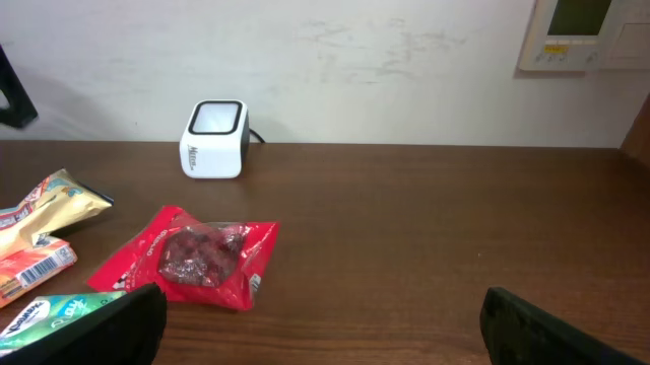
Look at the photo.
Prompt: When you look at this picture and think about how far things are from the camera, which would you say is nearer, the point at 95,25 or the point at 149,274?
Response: the point at 149,274

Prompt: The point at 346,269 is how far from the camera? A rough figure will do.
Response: 13 inches

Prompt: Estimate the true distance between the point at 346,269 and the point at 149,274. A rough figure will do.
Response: 7 inches

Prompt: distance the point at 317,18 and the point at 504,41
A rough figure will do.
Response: 12 inches

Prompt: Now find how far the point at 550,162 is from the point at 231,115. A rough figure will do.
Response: 21 inches

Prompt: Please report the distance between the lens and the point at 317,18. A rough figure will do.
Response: 20 inches

